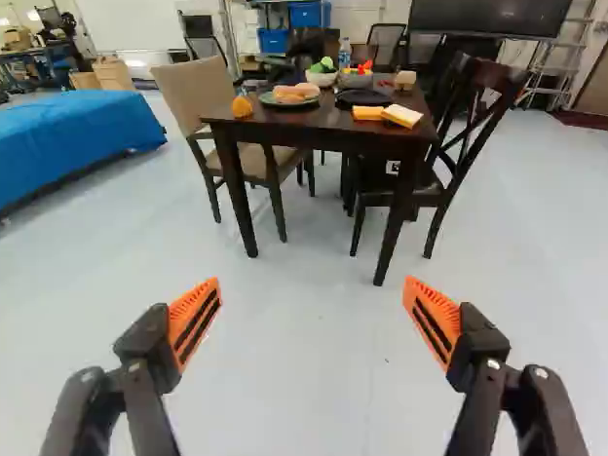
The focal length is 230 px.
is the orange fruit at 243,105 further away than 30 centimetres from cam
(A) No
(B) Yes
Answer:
B
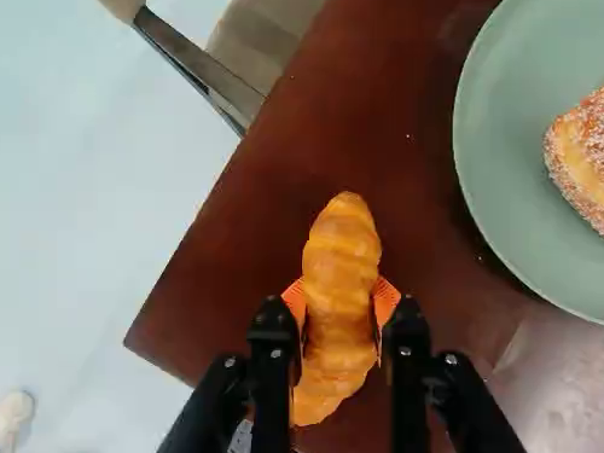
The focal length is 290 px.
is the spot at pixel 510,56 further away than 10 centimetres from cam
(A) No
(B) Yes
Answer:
B
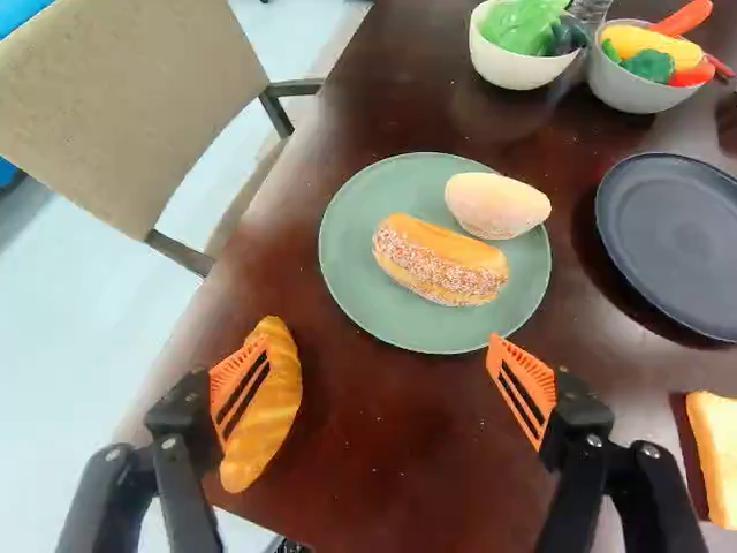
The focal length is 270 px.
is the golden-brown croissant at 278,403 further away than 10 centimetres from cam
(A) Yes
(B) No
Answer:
A
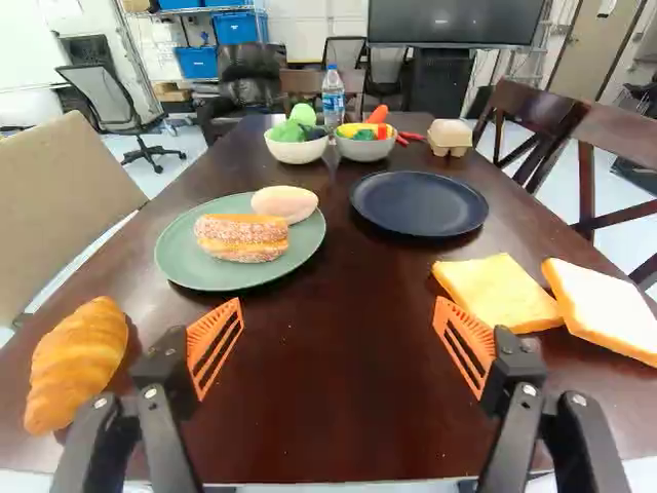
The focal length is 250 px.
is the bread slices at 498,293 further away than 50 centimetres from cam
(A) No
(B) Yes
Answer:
A
